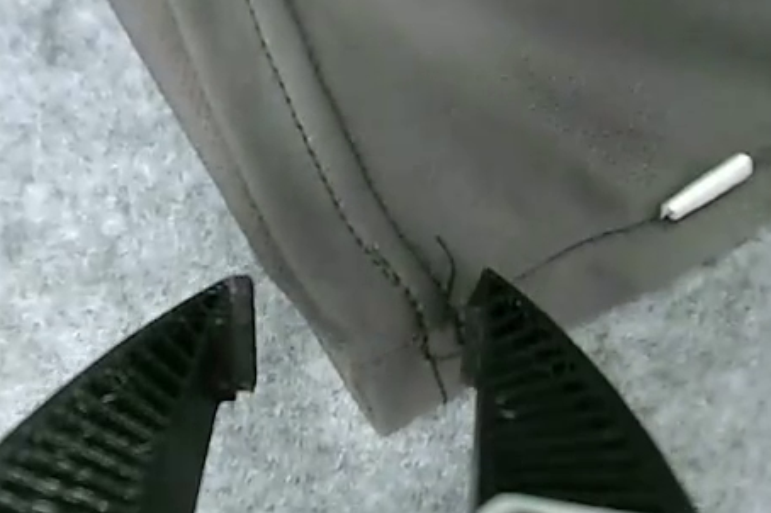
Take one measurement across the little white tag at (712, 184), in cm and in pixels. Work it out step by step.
Actual span: about 2.0 cm
Edge pixels: (659, 218), (751, 160)
Span in pixels = sqrt((751 - 659)^2 + (218 - 160)^2) = 109 px
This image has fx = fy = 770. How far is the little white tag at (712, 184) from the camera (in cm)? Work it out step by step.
Depth = focal length * actual span / span in pixels = 770 * 2.0 / 109 = 14.1 cm
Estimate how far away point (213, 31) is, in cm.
13.0
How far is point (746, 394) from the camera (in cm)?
15.7
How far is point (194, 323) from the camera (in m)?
0.117
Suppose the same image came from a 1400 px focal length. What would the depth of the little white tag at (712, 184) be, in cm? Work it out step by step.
Depth = focal length * actual span / span in pixels = 1400 * 2.0 / 109 = 25.7 cm
